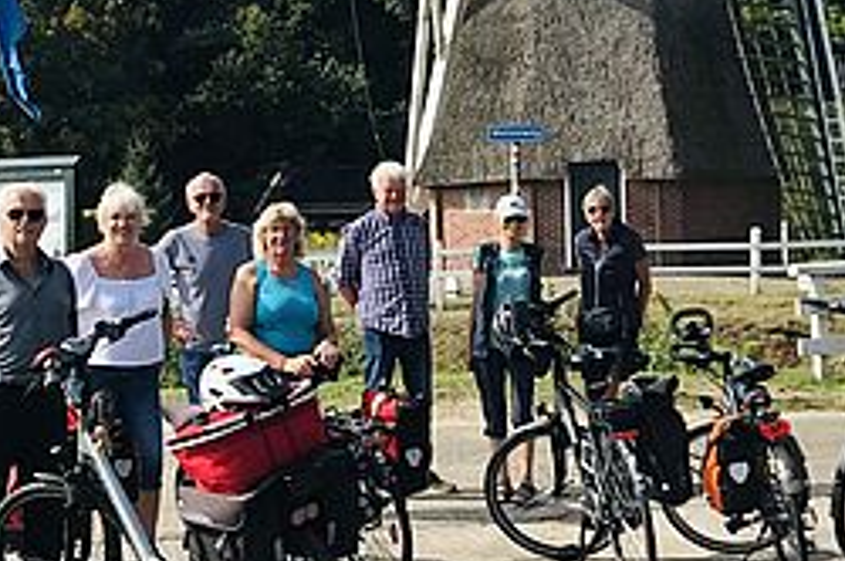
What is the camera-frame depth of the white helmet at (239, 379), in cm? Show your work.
Edges: (198, 388), (291, 382)
Physical size parallel to the image plane: about 31.3 cm
Size in the image = sqrt((291 - 198)^2 + (388 - 382)^2) = 93 px
Focal length: about 2070 px
Distance = focal length * physical size / size in the image = 2070 * 31.3 / 93 = 696.7 cm
